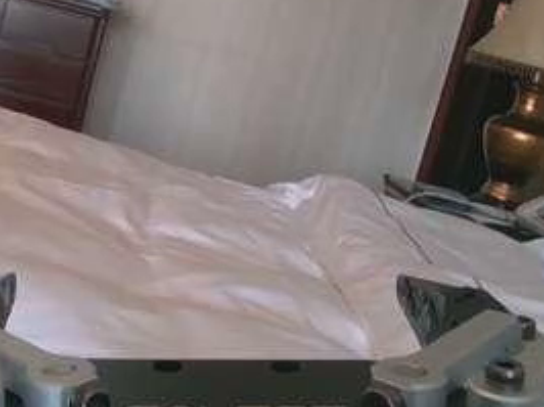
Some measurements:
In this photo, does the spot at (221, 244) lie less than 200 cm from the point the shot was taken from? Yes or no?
yes
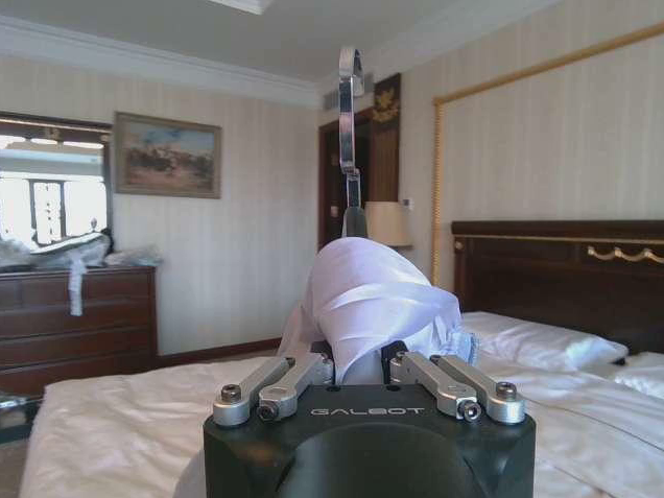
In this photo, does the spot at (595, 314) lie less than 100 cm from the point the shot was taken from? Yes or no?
no
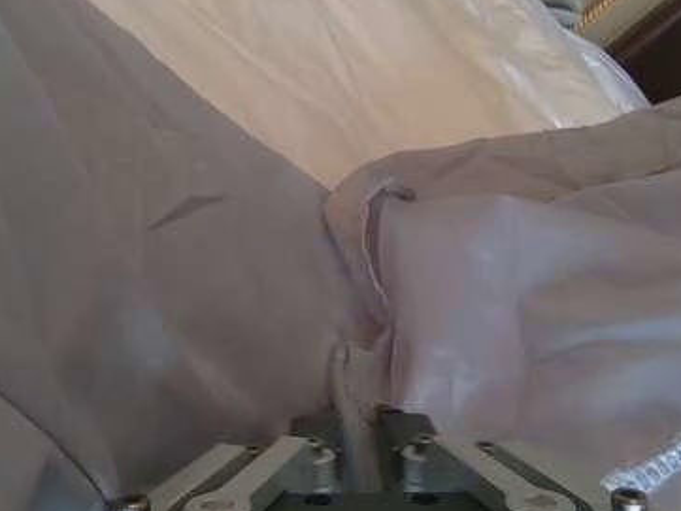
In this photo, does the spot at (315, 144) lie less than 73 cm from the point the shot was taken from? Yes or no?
yes
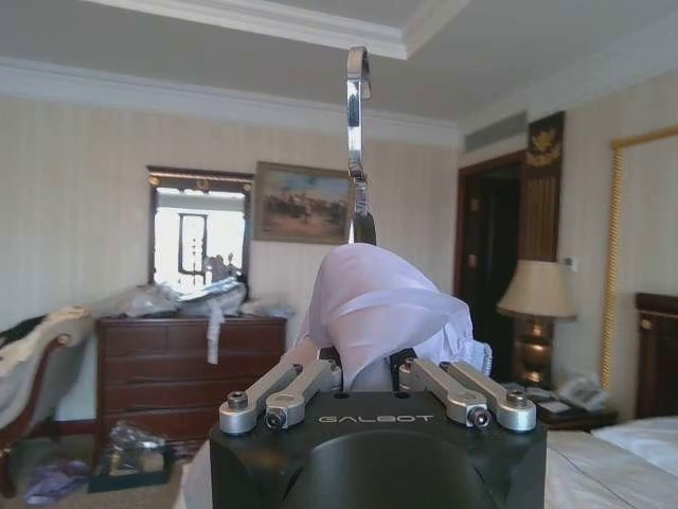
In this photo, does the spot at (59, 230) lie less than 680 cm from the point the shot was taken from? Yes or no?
yes
